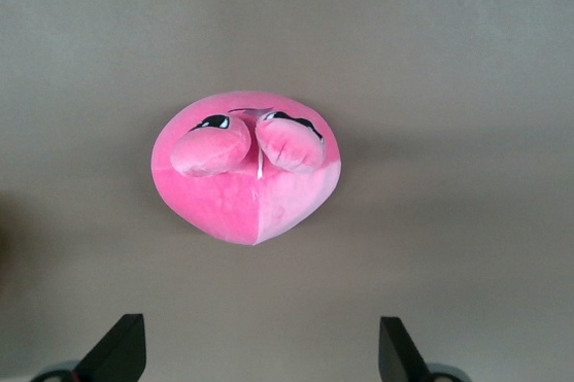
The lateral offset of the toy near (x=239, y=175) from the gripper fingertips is 1.2 in to the left.
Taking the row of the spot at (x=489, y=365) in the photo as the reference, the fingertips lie above it.
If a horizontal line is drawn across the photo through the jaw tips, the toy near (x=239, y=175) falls above it.
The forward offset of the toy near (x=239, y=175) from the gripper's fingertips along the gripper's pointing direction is 6.4 in.
